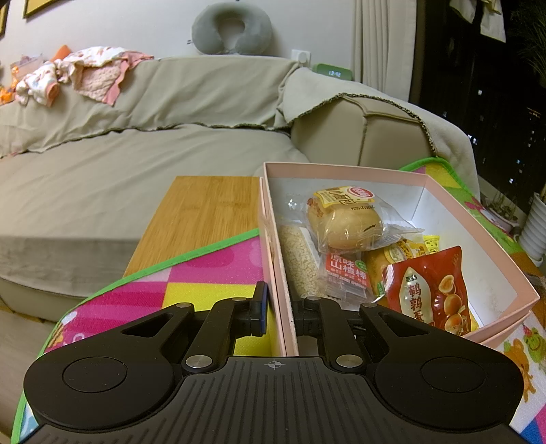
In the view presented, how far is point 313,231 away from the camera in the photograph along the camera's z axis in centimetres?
20.8

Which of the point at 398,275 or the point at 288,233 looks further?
the point at 288,233

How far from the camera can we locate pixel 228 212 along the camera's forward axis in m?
0.30

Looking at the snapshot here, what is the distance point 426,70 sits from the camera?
1.955 feet

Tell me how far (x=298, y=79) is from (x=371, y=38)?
1.008 ft

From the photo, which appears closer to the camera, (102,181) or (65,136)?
(102,181)

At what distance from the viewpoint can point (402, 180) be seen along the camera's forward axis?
10.03 inches

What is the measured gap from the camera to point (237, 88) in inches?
32.07

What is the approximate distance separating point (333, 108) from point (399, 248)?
371mm

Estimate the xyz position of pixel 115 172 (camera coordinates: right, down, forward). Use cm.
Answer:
(-36.7, -12.1, 50.6)

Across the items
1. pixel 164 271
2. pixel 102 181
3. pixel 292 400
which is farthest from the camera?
pixel 102 181

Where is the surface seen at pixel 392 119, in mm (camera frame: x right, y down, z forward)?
(187, -165, 347)

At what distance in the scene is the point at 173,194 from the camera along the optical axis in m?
0.33

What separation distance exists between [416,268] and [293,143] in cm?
69.5

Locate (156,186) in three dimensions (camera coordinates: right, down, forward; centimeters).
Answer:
(-23.5, -7.7, 47.2)

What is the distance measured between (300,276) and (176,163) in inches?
19.03

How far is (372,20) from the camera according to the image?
602mm

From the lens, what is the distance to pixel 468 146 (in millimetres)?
367

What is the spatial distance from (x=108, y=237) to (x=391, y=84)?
0.86 metres

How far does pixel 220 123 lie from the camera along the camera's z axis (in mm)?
861

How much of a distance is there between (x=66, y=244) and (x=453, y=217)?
59.6cm

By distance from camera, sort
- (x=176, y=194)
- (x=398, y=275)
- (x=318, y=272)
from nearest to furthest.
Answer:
1. (x=398, y=275)
2. (x=318, y=272)
3. (x=176, y=194)

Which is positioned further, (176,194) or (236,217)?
(176,194)
